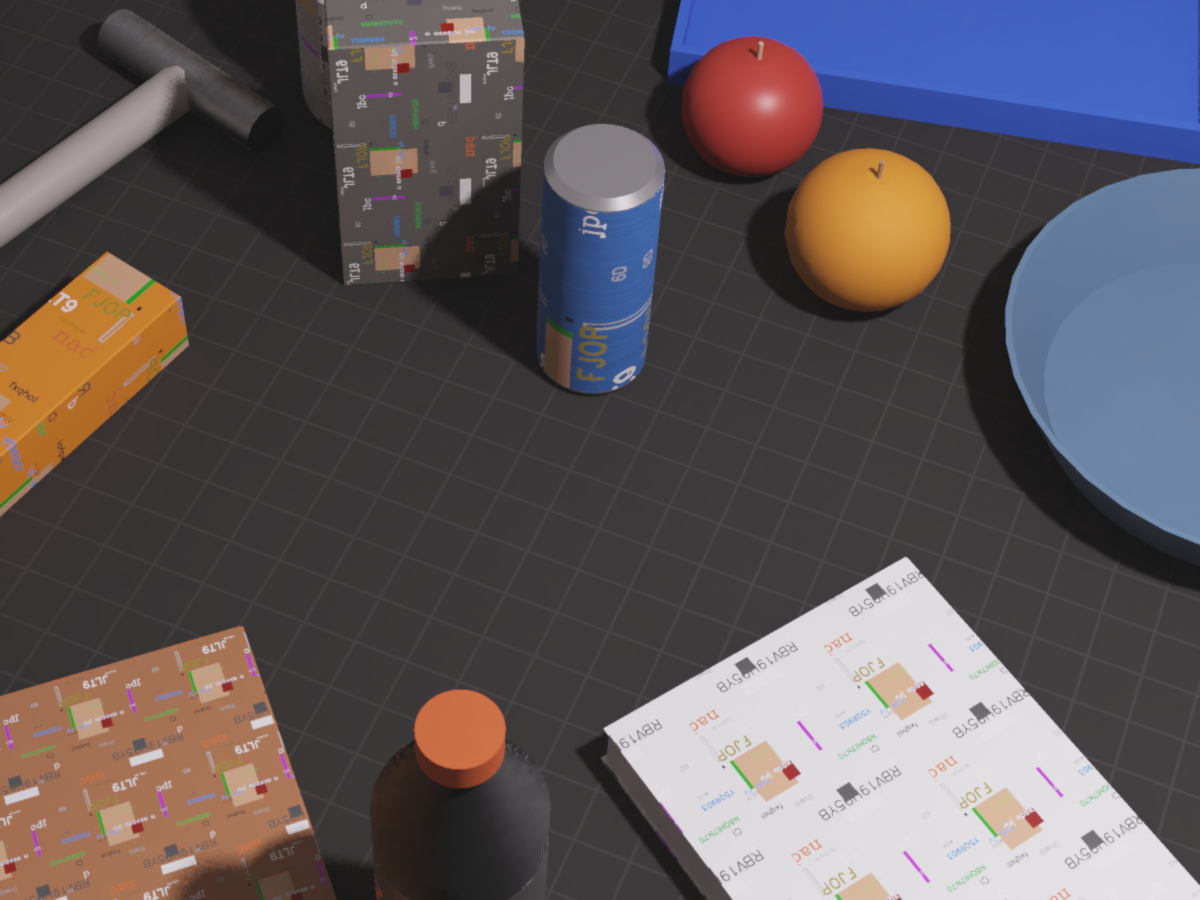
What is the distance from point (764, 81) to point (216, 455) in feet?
1.075

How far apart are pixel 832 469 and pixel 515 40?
0.811 feet

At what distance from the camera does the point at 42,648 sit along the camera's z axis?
93.8cm

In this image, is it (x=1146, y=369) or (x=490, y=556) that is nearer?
(x=490, y=556)

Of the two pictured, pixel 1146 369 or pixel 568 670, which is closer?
pixel 568 670

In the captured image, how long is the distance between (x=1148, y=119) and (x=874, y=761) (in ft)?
1.389

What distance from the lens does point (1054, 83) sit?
1.178 meters

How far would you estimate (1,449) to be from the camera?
955mm

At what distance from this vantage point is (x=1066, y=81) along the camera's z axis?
1.180m

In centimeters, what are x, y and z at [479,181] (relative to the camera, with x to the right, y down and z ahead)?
(-5.7, -12.7, 102.4)

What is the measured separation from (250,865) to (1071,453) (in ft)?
1.412

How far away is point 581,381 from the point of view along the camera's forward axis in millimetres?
1025

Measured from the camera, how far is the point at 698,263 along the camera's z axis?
109.1cm

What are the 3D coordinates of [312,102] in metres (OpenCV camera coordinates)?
(-0.149, -0.180, 1.125)

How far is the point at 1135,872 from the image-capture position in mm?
870

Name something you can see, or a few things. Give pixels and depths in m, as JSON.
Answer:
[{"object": "bottle", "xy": [460, 810], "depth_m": 0.728}, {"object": "can", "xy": [597, 256], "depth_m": 0.954}]

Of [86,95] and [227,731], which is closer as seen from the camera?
[227,731]

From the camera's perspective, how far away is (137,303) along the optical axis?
100.9 centimetres
